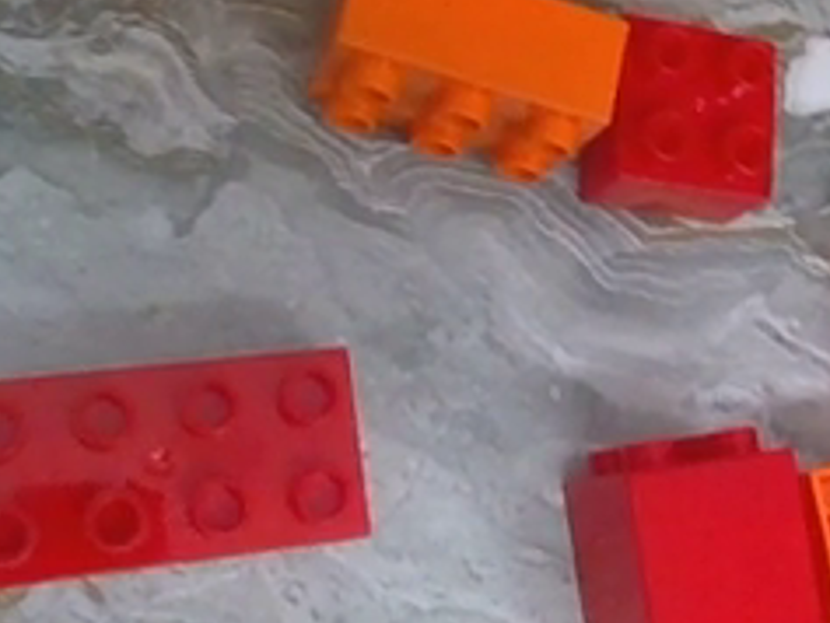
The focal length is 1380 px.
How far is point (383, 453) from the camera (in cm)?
24.5
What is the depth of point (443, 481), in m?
0.25
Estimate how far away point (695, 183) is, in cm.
24.9
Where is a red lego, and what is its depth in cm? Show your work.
Position in the image: (78, 474)
Edges: (142, 369), (162, 560)
Apparent size = sqrt((162 - 142)^2 + (560 - 369)^2) = 192 px
Physical size ≈ 3.0 cm
Distance = focal length * physical size / apparent size = 1380 * 3.0 / 192 = 21.6 cm
